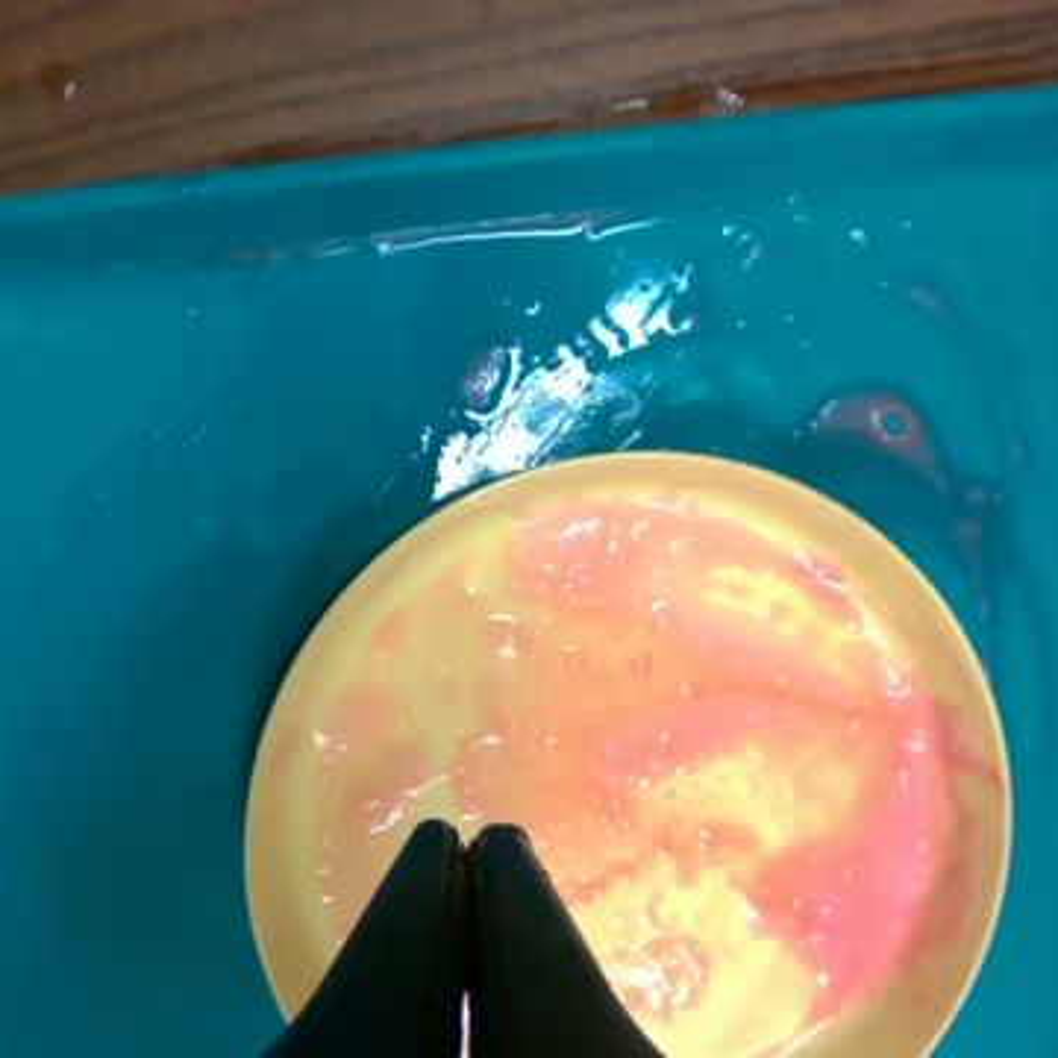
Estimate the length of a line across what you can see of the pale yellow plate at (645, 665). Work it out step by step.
Actual size ≈ 18.1 cm
Edges: (274, 712), (1007, 791)
Size in the image = sqrt((1007 - 274)^2 + (791 - 712)^2) = 737 px
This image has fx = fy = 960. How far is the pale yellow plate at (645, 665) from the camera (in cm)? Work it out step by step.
Distance = focal length * actual size / size in the image = 960 * 18.1 / 737 = 23.6 cm
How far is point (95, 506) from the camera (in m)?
0.233
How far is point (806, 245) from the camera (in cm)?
24.5
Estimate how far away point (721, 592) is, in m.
0.242
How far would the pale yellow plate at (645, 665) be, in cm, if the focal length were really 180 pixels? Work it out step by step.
Distance = focal length * actual size / size in the image = 180 * 18.1 / 737 = 4.4 cm
